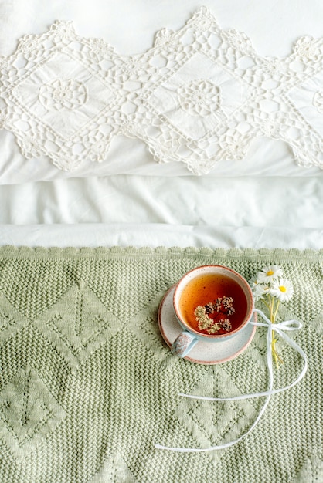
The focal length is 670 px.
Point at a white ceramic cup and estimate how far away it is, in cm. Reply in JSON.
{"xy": [180, 306], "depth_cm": 92.6}
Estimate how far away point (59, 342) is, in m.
0.96
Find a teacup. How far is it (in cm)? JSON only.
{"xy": [210, 306], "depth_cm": 92.6}
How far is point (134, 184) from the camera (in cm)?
112.4
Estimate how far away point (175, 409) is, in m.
0.92
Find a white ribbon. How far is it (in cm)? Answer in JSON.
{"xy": [269, 361], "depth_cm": 93.6}
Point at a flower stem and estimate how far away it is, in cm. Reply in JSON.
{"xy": [273, 321], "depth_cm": 94.9}
